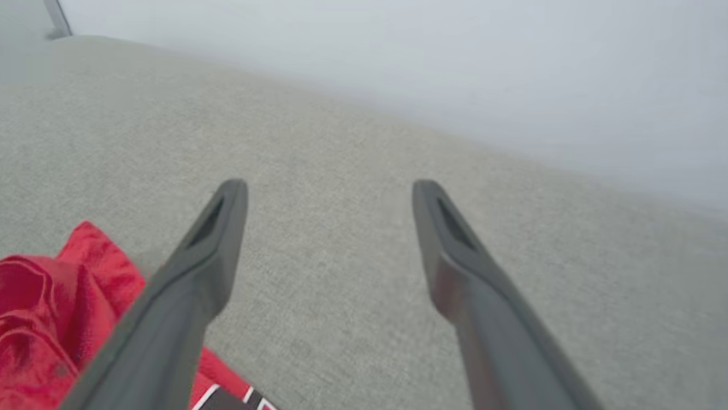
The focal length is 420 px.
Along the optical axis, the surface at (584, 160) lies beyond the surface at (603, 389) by 316 millimetres.
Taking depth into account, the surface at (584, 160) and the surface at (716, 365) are 343 millimetres apart.
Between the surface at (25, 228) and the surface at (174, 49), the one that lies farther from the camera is the surface at (174, 49).
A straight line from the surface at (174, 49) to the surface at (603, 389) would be 856 millimetres long.
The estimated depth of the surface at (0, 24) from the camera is 811 millimetres.
